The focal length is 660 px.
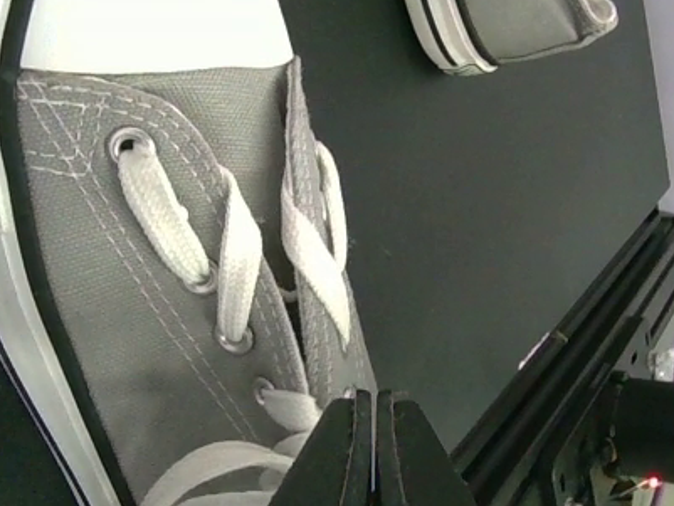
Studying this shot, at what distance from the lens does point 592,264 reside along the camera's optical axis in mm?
451

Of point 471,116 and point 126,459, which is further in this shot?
point 471,116

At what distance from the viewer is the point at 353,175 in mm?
255

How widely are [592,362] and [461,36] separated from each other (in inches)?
9.83

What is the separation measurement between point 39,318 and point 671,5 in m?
0.594

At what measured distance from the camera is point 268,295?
0.151 meters

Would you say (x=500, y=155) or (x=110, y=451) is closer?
(x=110, y=451)

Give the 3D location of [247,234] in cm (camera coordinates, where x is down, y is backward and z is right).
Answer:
(-0.4, -14.7, -1.9)

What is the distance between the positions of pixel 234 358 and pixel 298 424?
0.021 m

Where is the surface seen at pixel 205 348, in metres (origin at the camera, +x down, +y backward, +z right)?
(0.021, -0.151, -0.029)

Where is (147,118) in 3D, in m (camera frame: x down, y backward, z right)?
(-0.028, -0.137, -0.039)

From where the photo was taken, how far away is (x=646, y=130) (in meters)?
0.553

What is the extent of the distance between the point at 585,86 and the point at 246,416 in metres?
0.383

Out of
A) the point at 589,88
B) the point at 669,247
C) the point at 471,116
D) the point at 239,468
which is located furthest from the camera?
the point at 669,247

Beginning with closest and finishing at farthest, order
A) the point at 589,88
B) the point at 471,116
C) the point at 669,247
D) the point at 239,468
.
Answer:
the point at 239,468 → the point at 471,116 → the point at 589,88 → the point at 669,247

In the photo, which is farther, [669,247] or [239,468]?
[669,247]

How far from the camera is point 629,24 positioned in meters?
0.523

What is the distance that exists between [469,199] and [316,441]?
25.9 cm

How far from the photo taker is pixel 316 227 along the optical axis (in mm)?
155

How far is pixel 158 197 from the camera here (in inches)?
5.49

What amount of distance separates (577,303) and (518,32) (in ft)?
0.738

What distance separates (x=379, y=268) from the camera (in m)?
0.267

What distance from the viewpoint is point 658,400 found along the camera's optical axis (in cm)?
40.2
